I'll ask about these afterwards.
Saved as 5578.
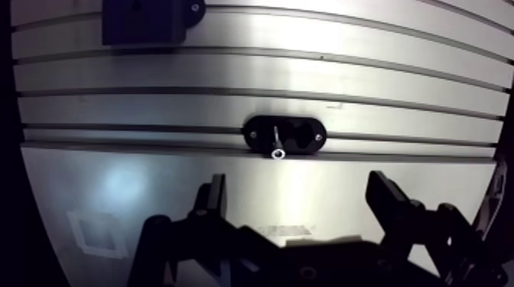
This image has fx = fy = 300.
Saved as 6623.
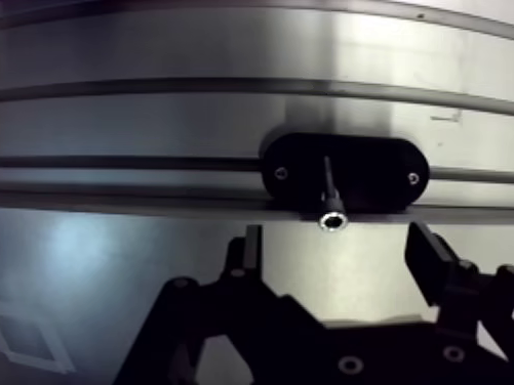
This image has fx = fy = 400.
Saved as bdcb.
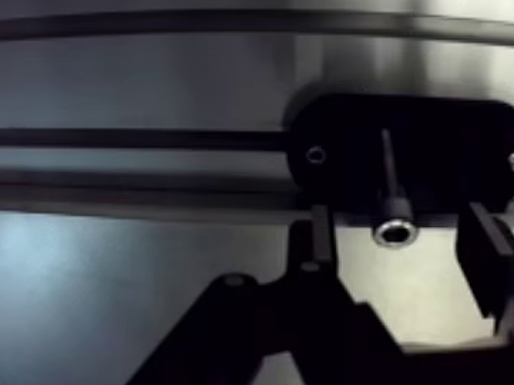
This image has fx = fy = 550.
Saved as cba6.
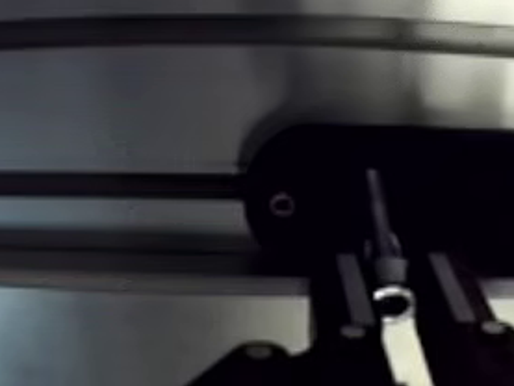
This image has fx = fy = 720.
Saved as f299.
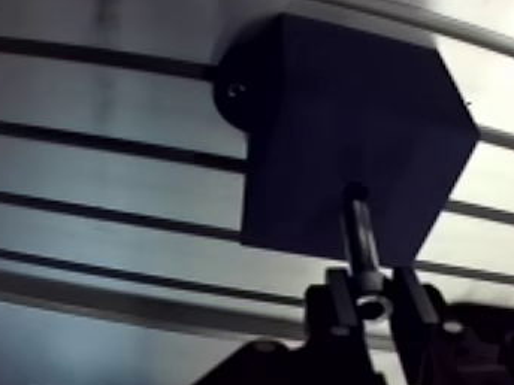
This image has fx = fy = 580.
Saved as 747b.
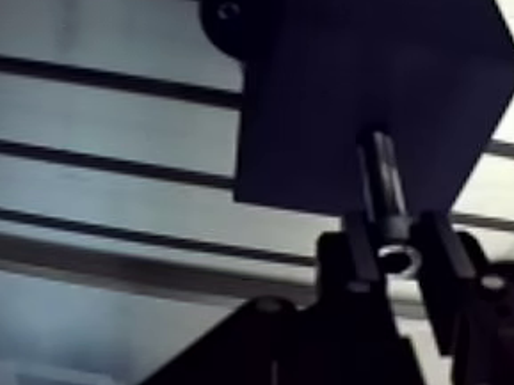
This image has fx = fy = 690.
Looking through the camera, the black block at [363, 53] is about 18.5 centimeters away.
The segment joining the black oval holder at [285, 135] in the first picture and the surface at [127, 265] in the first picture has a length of 34.2 centimeters.
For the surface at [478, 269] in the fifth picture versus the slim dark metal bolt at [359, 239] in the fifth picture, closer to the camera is the slim dark metal bolt at [359, 239] in the fifth picture.
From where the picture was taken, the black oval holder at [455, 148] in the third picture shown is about 20.2 centimeters away.
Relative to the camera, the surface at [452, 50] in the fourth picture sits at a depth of 19.9 centimeters.
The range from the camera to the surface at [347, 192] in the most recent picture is 22.2 centimeters.
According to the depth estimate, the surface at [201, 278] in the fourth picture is 22.7 centimeters from the camera.
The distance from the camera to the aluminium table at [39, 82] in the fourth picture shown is 20.6 centimeters.
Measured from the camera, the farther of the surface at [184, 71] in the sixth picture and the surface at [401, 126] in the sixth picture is the surface at [184, 71] in the sixth picture.
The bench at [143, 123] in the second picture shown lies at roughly 23.1 centimeters from the camera.
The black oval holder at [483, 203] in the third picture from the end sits 20.6 centimeters from the camera.
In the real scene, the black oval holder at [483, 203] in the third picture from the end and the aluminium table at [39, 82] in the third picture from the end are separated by 13.8 centimeters, point to point.
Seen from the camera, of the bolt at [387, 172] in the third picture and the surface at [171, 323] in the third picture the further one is the surface at [171, 323] in the third picture.
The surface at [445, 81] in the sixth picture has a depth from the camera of 19.0 centimeters.
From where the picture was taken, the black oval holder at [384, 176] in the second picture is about 22.5 centimeters away.
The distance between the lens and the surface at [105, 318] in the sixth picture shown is 38.7 centimeters.
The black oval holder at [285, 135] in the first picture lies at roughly 35.6 centimeters from the camera.
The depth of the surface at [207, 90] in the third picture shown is 21.1 centimeters.
